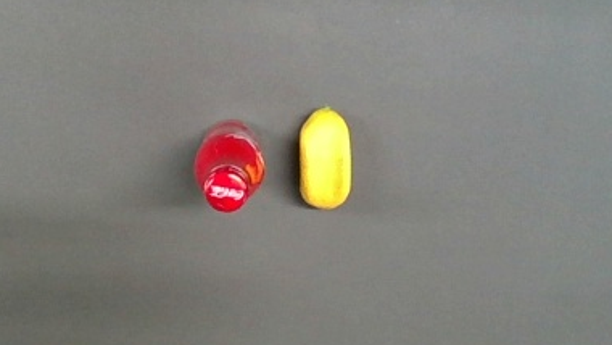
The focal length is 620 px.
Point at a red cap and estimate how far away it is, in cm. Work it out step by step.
Position in the image: (226, 189)
Opposite edges: (210, 174), (241, 205)
Size in the image = √((241 - 210)² + (205 - 174)²) = 44 px
Physical size ≈ 2.7 cm
Distance from the camera = focal length × physical size / size in the image = 620 × 2.7 / 44 = 38.0 cm
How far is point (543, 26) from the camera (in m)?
0.545
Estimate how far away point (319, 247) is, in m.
0.579
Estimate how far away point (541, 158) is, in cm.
56.5
